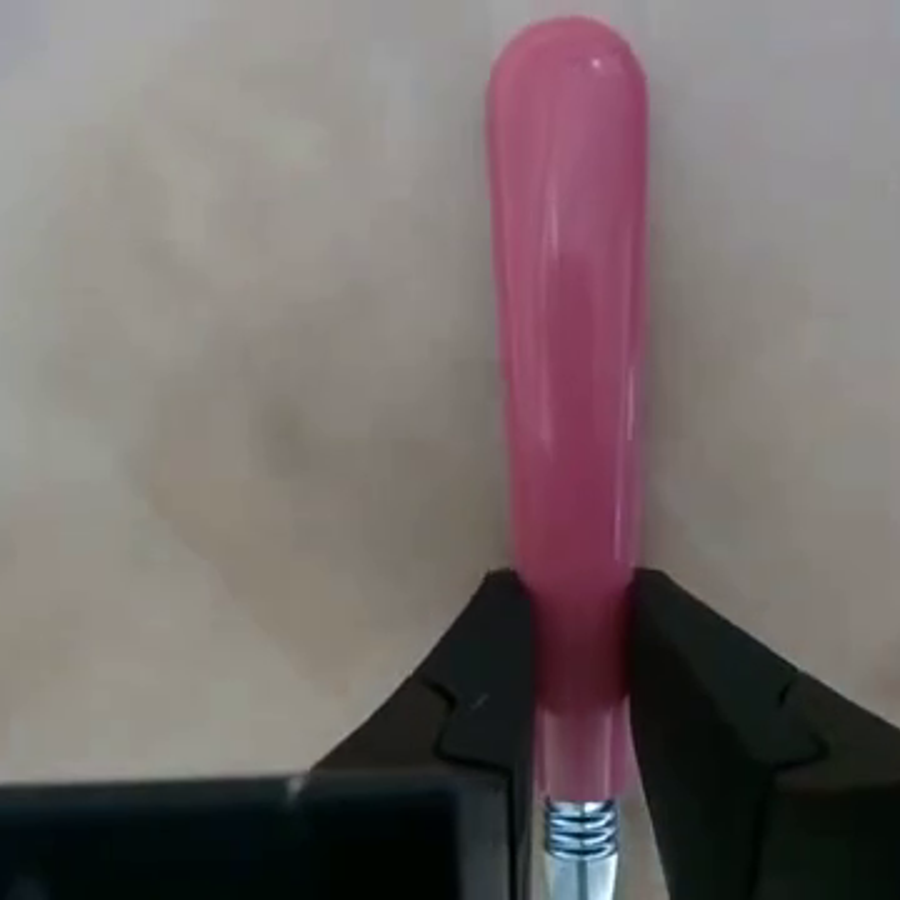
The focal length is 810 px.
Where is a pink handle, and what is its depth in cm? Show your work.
Position in the image: (566, 126)
Endpoints: (506, 408), (633, 408)
Apparent size = 633 - 506 = 127 px
Real size ~ 1.4 cm
Distance from the camera = focal length * real size / apparent size = 810 * 1.4 / 127 = 8.9 cm
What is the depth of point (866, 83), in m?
0.096
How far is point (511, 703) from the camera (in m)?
0.069
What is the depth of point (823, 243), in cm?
9.9
